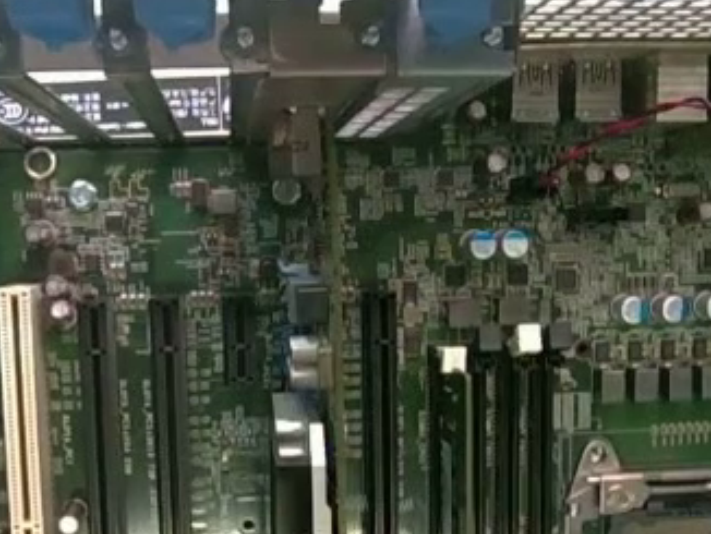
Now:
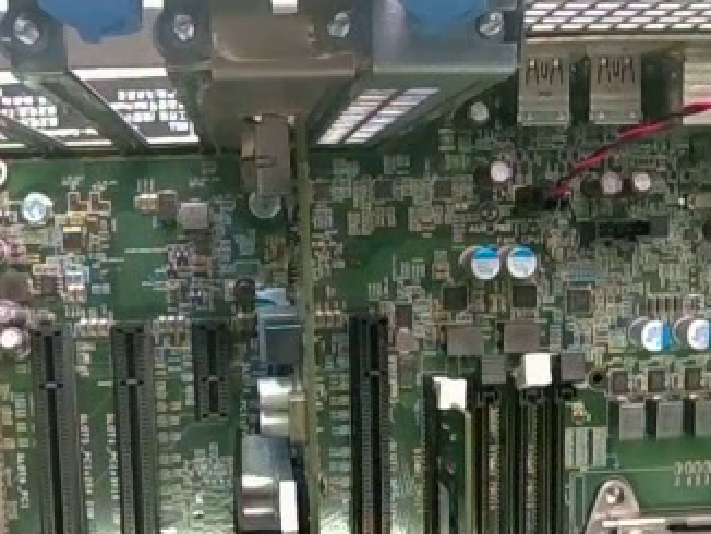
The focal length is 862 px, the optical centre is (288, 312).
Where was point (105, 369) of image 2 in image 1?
[143, 338]
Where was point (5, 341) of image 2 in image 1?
[56, 312]
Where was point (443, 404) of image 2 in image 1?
[446, 369]
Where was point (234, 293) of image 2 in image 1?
[258, 270]
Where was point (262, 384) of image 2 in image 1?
[293, 341]
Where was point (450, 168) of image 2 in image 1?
[451, 160]
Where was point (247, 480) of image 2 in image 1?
[280, 425]
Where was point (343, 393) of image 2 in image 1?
[355, 361]
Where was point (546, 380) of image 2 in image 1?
[537, 348]
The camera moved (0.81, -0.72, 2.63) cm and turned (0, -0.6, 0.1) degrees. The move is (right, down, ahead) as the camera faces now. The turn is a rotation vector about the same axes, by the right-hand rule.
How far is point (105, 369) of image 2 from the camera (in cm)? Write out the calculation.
Match in image 1: (143, 338)
Lens distortion: small
Corrected for the turn = (143, 338) rotated by (0, 0.6, -0.1) degrees = (152, 338)
Shift in x = 152 − 105 = 47 px
Pixels from centre = 152 − 288 = -136 px
Depth = (focal length × move right − pixels from centre × move ahead) / shift = (862 × 0.81 − (-136) × 2.63) / 47 = (698.22 − (-357.68)) / 47 = 1055.9 / 47 = 22.5 cm
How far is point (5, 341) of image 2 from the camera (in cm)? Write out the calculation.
Match in image 1: (56, 312)
Lens distortion: small
Corrected for the turn = (56, 312) rotated by (0, 0.6, -0.1) degrees = (66, 312)
Shift in x = 66 − 5 = 61 px
Pixels from centre = 66 − 288 = -222 px
Depth = (focal length × move right − pixels from centre × move ahead) / shift = (862 × 0.81 − (-222) × 2.63) / 61 = (698.22 − (-583.86)) / 61 = 1282.08 / 61 = 21.0 cm
